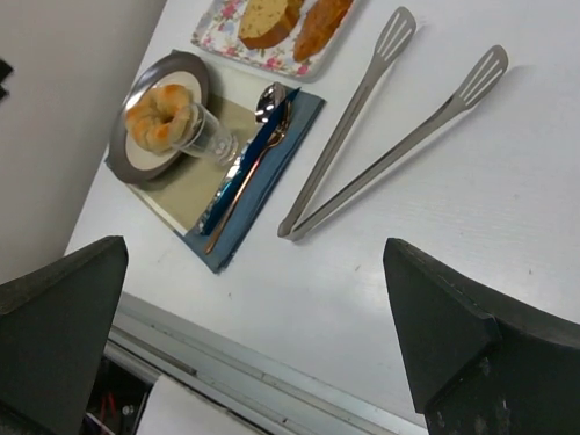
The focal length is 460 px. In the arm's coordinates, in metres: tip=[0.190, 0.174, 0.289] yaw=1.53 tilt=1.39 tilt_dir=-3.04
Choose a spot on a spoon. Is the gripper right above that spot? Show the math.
Spoon: pixel (266, 114)
Where the gripper would land: (490, 348)
Gap right in the image ~ -0.193 m
Gap up in the image ~ 0.283 m
Image right, in the arm's axes = (cos(yaw), sin(yaw)) = (cos(1.53), sin(1.53)) = (0.041, 0.999)
Image up, in the arm's axes = (-sin(yaw), cos(yaw)) = (-0.999, 0.041)
Move = gap right * image right + gap up * image up = -0.193 * (0.041, 0.999) + 0.283 * (-0.999, 0.041) = (-0.291, -0.181) m
Target = tip + move = (0.190, 0.174) + (-0.291, -0.181) = (-0.101, -0.007) m
Length of the move = sqrt((-0.291)**2 + (-0.181)**2) = 0.343 m
Lined up (within 0.02 m)? 0.343 >= 0.02, so no
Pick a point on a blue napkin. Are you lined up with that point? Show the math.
Blue napkin: pixel (262, 193)
Where the gripper would land: (490, 348)
Gap right in the image ~ -0.211 m
Gap up in the image ~ 0.189 m
Image right, in the arm's axes = (cos(yaw), sin(yaw)) = (cos(1.53), sin(1.53)) = (0.041, 0.999)
Image up, in the arm's axes = (-sin(yaw), cos(yaw)) = (-0.999, 0.041)
Move = gap right * image right + gap up * image up = -0.211 * (0.041, 0.999) + 0.189 * (-0.999, 0.041) = (-0.197, -0.203) m
Target = tip + move = (0.190, 0.174) + (-0.197, -0.203) = (-0.007, -0.029) m
Length of the move = sqrt((-0.197)**2 + (-0.203)**2) = 0.283 m
Lined up (within 0.02 m)? 0.283 >= 0.02, so no
